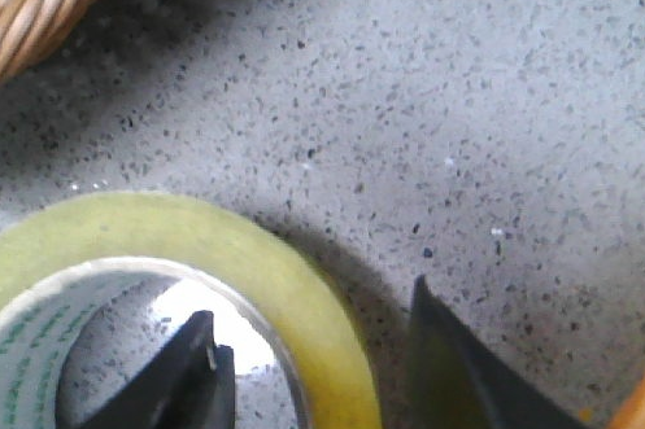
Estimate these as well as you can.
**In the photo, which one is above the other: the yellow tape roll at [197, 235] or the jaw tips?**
the yellow tape roll at [197, 235]

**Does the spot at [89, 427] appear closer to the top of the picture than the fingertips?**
no

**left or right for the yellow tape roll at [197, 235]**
left

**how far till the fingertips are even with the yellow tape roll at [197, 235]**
~0.030 meters

